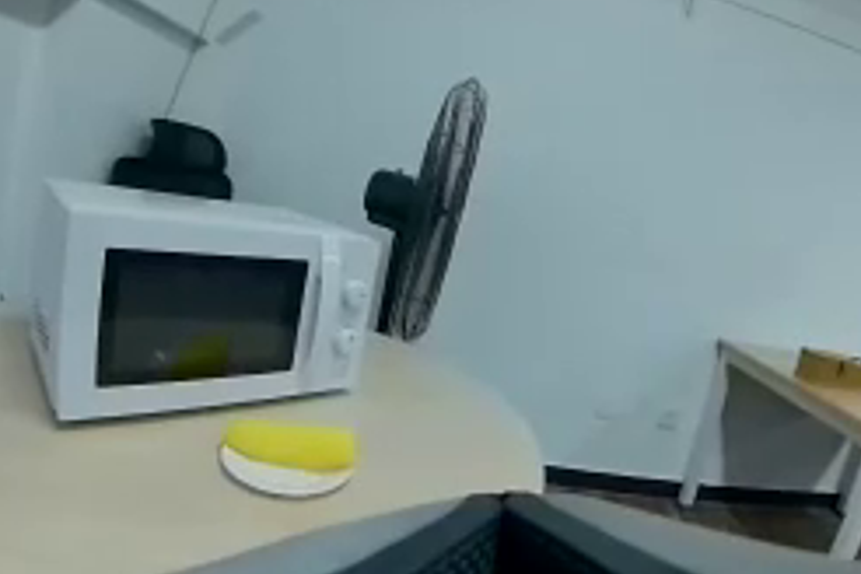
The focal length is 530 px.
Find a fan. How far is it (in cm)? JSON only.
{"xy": [421, 211], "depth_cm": 148.5}
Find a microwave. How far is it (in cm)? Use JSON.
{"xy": [166, 306], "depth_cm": 57.4}
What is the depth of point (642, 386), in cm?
211.2
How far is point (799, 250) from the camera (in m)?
2.092
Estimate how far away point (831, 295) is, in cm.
211.9
